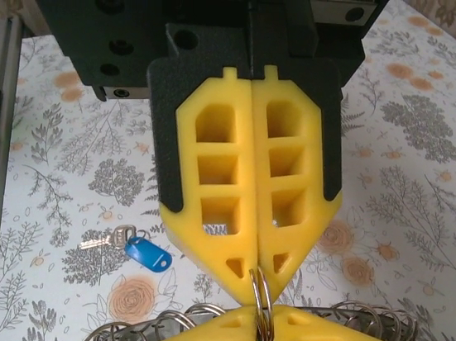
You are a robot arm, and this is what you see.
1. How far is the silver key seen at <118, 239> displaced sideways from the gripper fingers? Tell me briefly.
13.7 cm to the left or so.
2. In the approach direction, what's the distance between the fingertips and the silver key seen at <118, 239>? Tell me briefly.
Still 19.9 cm.
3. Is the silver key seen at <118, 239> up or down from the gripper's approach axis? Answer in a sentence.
Move the gripper down.
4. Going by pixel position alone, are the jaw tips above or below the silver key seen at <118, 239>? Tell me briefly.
The jaw tips appear below the silver key seen at <118, 239> in the photo.
